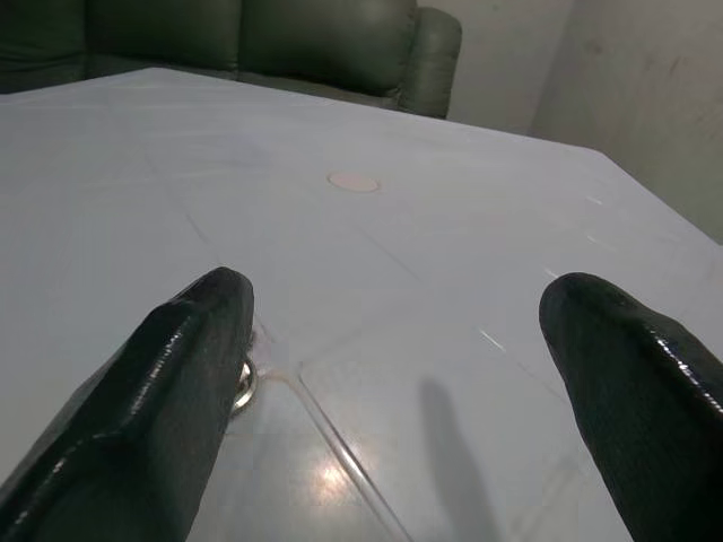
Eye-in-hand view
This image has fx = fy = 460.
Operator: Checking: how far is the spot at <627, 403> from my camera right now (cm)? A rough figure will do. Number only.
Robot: 7
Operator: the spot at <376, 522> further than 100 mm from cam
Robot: yes
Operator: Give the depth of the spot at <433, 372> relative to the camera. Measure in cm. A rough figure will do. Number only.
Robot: 22
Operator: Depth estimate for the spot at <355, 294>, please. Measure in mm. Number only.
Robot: 274
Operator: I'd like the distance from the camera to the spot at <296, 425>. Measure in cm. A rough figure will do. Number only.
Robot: 18
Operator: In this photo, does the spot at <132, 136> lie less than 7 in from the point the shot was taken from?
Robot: no
